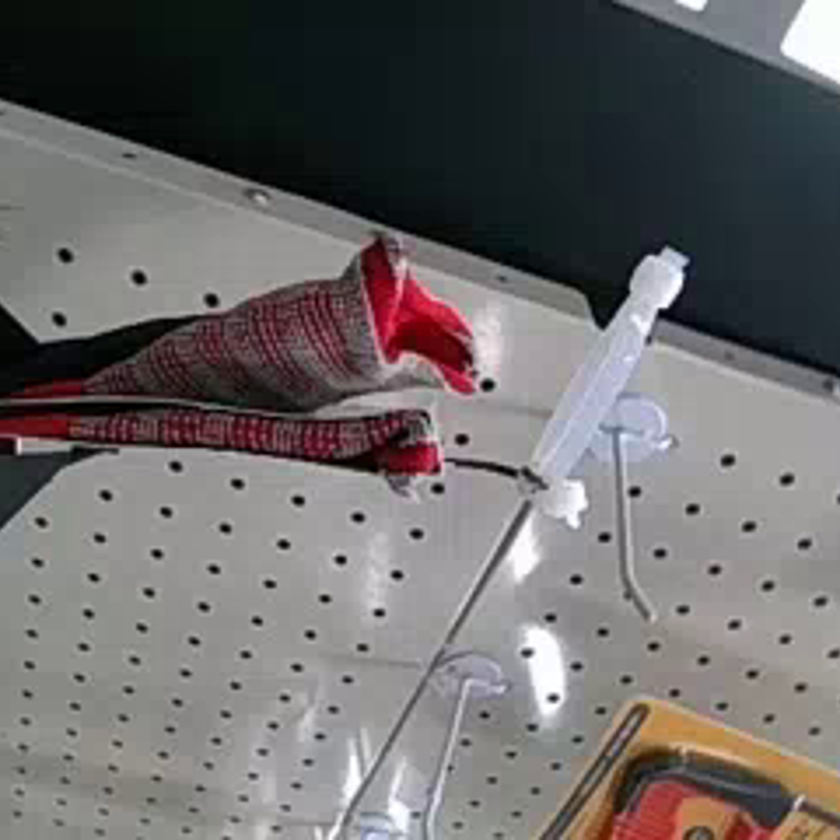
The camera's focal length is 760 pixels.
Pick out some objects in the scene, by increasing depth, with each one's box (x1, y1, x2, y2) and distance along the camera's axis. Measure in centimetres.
1. white plastic hook: [592, 396, 676, 623], 31.9 cm
2. white plastic hook: [424, 651, 508, 840], 41.1 cm

